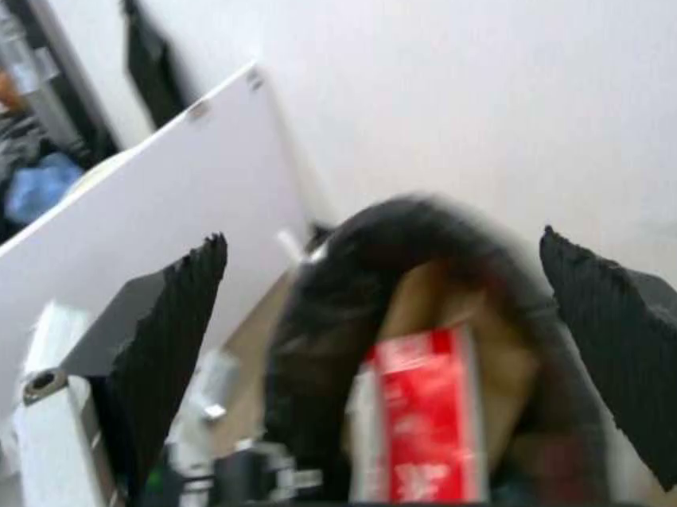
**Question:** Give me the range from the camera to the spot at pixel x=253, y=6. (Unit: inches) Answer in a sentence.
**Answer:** The depth is 33.7 in.

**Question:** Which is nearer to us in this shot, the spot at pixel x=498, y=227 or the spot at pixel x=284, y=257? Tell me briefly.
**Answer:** The spot at pixel x=498, y=227, it seems.

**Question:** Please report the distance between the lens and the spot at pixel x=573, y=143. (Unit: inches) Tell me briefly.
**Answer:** About 22.4 in.

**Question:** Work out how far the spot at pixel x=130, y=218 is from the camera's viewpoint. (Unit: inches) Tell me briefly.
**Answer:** Somewhere near 30.3 in.

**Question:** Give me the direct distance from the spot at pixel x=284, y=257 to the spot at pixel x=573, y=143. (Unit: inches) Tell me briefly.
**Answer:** Somewhere around 28.3 in.

